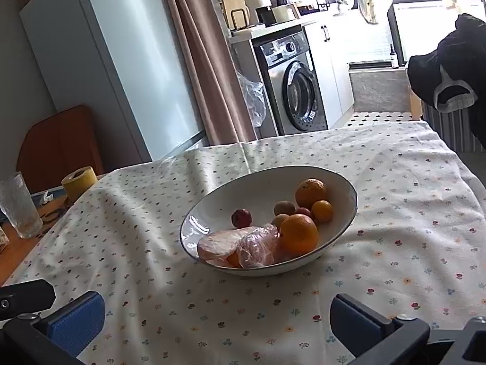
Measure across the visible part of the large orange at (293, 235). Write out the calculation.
Physical size: about 3.9 cm
Edges: (279, 235), (319, 235)
Size in the image = 319 - 279 = 40 px
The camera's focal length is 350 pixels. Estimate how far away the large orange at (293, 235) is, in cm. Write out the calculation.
Distance from the camera = focal length * physical size / size in the image = 350 * 3.9 / 40 = 34.1 cm
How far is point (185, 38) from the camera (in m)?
1.307
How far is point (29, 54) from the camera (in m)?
1.332
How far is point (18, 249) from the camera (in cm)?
62.9
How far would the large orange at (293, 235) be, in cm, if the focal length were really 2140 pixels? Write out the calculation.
Distance from the camera = focal length * physical size / size in the image = 2140 * 3.9 / 40 = 208.7 cm
